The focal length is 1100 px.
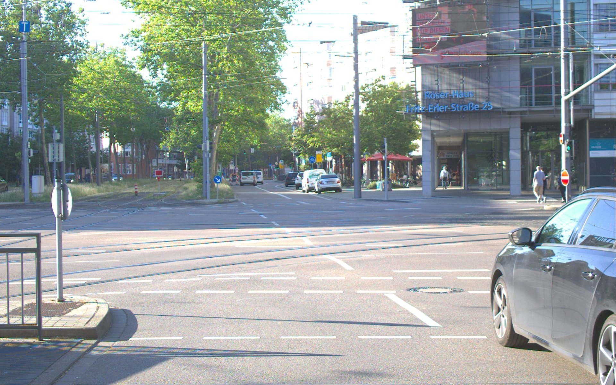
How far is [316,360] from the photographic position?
906cm

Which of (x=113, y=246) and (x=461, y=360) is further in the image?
(x=113, y=246)

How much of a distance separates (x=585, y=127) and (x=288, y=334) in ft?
194

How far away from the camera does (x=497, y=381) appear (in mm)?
8184

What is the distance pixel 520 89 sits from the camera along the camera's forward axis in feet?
206

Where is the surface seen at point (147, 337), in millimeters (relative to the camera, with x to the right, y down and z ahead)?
(-1512, 1415, 10495)

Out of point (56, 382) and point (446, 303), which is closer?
point (56, 382)

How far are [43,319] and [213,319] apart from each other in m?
1.84

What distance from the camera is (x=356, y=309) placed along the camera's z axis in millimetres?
12537

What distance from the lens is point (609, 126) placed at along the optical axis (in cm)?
6230

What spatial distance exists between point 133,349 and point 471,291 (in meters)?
6.11

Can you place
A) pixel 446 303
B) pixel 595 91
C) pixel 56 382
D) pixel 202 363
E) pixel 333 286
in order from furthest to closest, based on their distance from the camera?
pixel 595 91, pixel 333 286, pixel 446 303, pixel 202 363, pixel 56 382

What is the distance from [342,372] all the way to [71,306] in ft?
14.5

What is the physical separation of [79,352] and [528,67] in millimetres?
55727

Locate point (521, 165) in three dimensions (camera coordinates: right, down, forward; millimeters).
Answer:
(12272, -1293, 62622)

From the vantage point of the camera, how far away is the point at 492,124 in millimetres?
63354

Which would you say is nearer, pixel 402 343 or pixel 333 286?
pixel 402 343

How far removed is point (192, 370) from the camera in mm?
8702

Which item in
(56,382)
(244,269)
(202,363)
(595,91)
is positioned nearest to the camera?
(56,382)

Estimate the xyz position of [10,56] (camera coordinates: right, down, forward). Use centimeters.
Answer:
(-1970, -877, 7337)

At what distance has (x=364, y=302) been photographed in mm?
13332

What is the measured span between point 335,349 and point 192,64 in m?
68.9

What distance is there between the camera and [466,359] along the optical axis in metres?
9.17
